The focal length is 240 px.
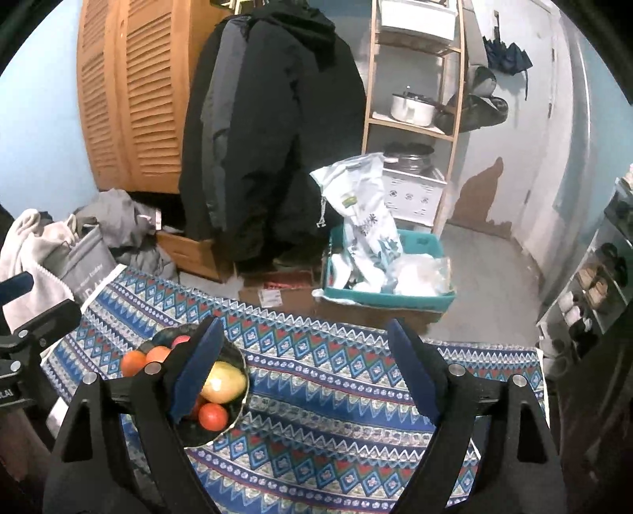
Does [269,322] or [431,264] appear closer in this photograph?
[269,322]

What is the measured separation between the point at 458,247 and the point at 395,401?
51.07 inches

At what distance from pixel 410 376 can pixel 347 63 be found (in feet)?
3.110

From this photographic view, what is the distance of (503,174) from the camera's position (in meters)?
1.186

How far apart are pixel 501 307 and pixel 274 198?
1.210 meters

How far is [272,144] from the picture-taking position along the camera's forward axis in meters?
0.538

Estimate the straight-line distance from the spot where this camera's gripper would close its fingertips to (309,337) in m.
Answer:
0.322

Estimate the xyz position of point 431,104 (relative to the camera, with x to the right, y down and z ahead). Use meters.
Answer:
(0.404, -0.488, 0.597)

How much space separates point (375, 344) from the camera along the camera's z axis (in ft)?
1.399

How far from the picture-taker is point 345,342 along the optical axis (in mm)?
430

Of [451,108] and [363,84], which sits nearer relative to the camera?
[451,108]

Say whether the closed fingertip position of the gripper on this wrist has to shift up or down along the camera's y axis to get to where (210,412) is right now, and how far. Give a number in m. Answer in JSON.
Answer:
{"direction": "down", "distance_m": 0.194}

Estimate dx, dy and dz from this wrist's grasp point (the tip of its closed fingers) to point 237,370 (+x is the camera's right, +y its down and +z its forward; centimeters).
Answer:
(-10.8, 14.3, 21.2)

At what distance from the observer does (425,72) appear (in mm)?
682

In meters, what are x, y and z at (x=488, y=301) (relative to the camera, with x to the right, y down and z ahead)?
(0.931, 0.232, 0.982)

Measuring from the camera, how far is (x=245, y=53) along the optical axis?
441 millimetres

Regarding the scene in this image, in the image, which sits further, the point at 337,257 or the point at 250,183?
the point at 337,257

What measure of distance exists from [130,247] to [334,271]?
0.817m

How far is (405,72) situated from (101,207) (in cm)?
130.2

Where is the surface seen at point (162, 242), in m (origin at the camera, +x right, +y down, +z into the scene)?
(-0.653, -0.059, 0.975)

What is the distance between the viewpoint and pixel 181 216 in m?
1.021

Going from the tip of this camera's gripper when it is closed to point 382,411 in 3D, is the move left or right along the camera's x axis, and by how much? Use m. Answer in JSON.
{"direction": "right", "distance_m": 0.130}

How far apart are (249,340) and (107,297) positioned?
40.1 centimetres

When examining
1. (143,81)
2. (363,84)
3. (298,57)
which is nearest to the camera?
(298,57)

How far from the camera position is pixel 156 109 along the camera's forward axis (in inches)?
23.18

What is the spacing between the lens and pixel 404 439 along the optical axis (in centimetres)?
29.6

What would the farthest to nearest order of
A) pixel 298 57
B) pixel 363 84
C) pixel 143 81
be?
pixel 363 84 > pixel 143 81 > pixel 298 57
